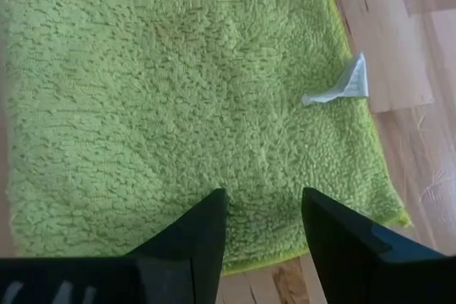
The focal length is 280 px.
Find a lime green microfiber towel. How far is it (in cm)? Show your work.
Pixel: (156, 85)
Opposite edges: (10, 136), (377, 136)
Size in pixels = 377 - 10 = 367 px
Real size: about 15.0 cm
Depth = focal length * real size / size in pixels = 280 * 15.0 / 367 = 11.4 cm
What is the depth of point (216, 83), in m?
0.119
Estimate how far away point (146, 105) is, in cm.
11.0
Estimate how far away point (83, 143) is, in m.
0.100
